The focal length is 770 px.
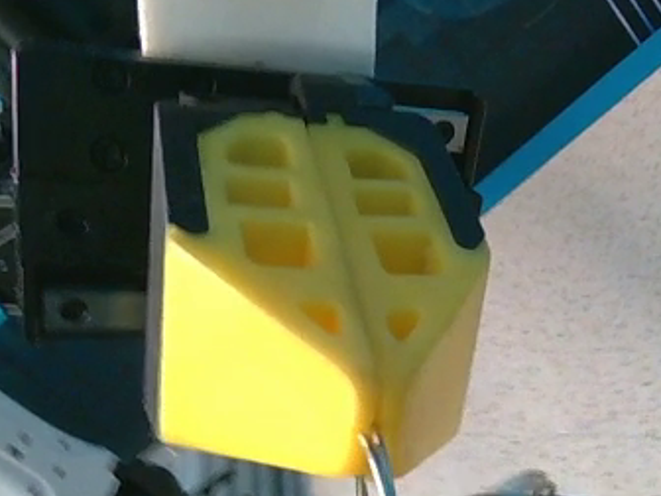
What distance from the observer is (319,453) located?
0.324 ft

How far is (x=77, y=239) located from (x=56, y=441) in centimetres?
38.2

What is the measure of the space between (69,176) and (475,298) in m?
0.09

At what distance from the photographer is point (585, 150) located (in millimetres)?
679

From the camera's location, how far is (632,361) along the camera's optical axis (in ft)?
1.53

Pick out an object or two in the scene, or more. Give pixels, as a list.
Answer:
- keyring (380,473)

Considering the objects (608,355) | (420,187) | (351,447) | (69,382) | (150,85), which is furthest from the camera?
(69,382)

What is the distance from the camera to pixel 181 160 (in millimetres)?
122

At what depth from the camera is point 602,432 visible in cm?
44.4

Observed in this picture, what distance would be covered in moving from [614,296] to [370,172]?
0.43m

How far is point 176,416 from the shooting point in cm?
11.1

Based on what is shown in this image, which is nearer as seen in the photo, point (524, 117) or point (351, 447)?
point (351, 447)

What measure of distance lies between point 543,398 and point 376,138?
40.1 cm

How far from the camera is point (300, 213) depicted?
11.7cm

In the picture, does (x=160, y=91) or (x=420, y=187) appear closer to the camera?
(x=420, y=187)

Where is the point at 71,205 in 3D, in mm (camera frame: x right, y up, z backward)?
(-52, 8, -158)

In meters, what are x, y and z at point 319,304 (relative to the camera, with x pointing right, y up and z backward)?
(-0.001, -0.007, -0.103)

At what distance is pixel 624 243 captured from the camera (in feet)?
1.81
